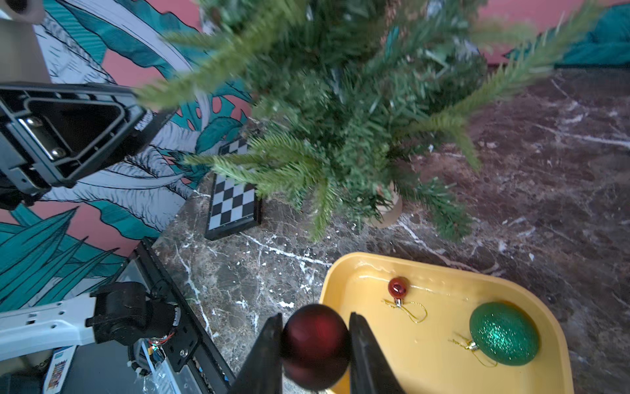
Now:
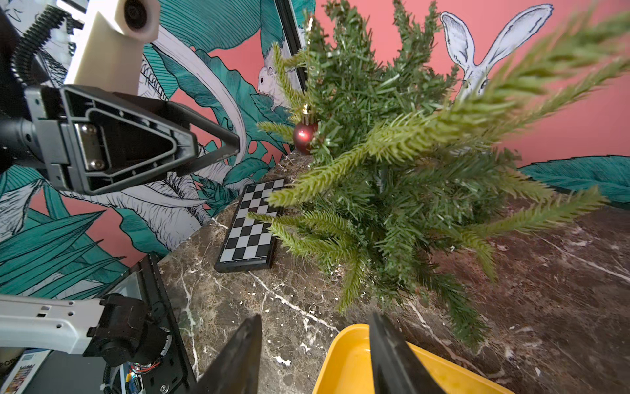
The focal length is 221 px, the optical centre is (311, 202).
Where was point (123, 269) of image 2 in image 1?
[121, 260]
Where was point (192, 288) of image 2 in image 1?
[190, 261]
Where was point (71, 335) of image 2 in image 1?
[70, 330]
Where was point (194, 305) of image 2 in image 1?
[194, 275]
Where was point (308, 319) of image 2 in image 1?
[304, 262]
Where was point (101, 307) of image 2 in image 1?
[93, 299]
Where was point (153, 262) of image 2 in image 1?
[148, 247]
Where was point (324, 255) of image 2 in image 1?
[288, 186]
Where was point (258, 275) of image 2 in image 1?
[249, 233]
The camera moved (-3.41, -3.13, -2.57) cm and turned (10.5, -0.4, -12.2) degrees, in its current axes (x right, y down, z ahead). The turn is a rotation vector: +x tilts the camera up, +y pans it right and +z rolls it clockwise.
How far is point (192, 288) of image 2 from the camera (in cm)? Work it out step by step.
Same point in image 1: (190, 261)
Lens distortion: small, but non-square pixels can throw off triangulation
Depth by eye ≈ 54.0 cm
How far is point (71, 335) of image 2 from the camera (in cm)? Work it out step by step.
Same point in image 1: (70, 330)
Lens distortion: small, but non-square pixels can throw off triangulation
Depth by eye ≈ 32.6 cm
